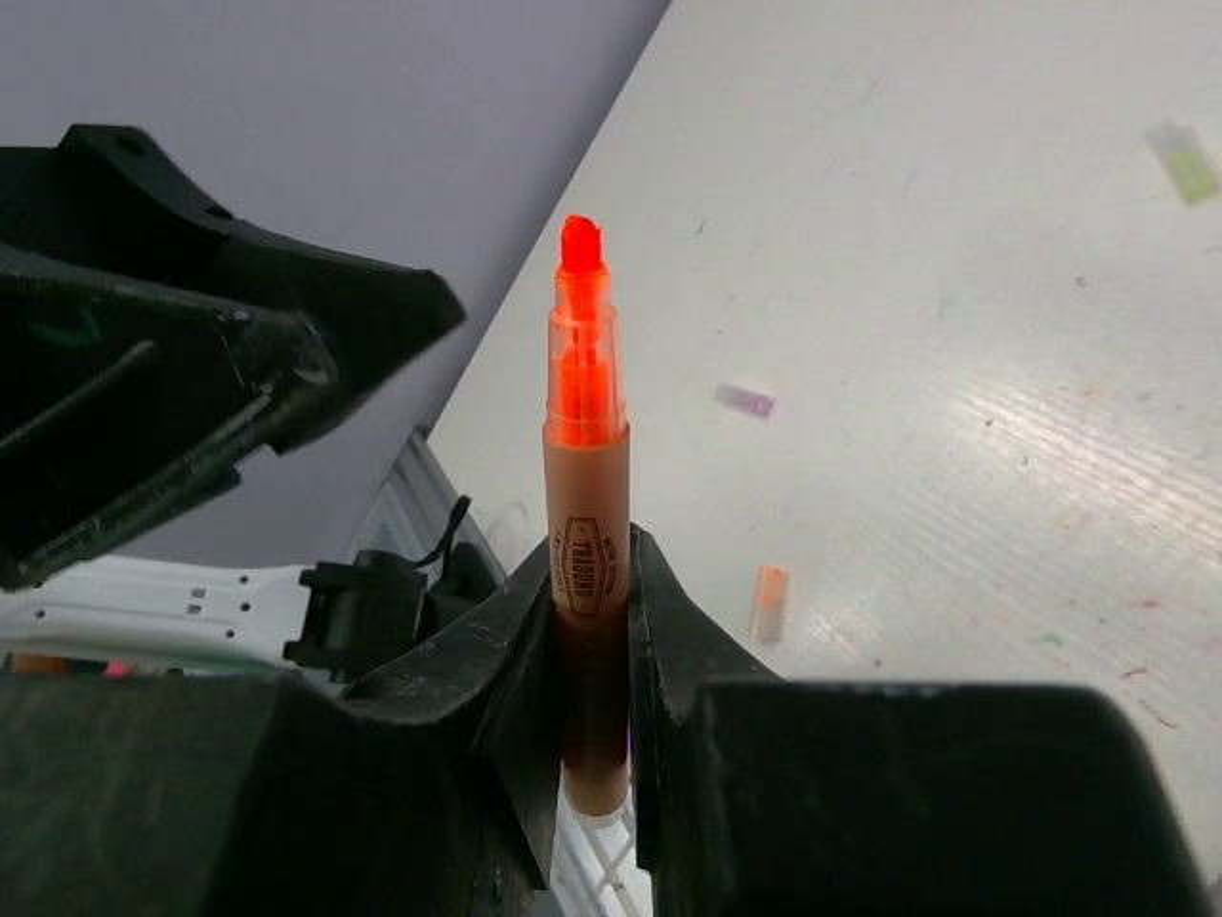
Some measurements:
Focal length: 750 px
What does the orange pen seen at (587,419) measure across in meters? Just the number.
0.010

